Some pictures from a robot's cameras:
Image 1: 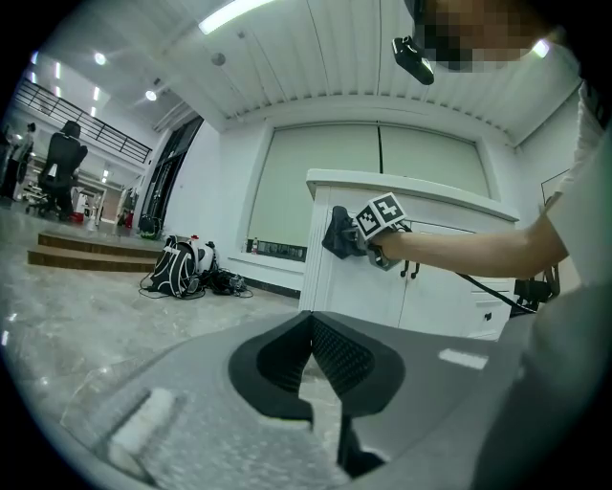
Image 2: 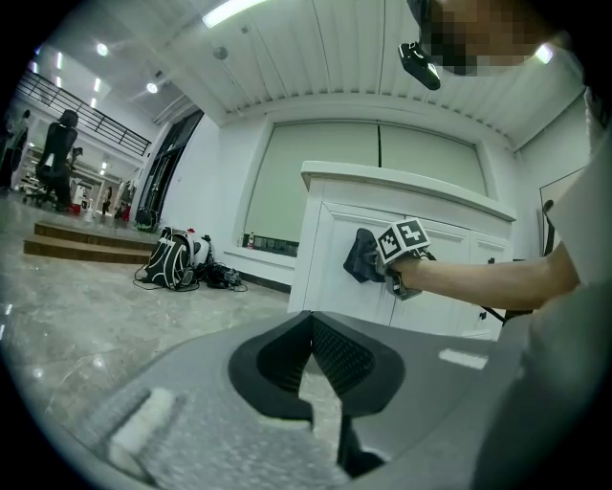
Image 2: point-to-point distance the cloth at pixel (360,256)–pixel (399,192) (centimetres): 25.8
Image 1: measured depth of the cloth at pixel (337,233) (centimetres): 42.1
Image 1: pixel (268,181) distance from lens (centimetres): 192.3
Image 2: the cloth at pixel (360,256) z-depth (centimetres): 40.3
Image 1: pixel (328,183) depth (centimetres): 46.2
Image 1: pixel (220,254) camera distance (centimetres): 176.1
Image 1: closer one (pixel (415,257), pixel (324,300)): pixel (415,257)
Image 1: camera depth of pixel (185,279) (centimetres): 82.5
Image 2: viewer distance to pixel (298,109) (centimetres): 173.0
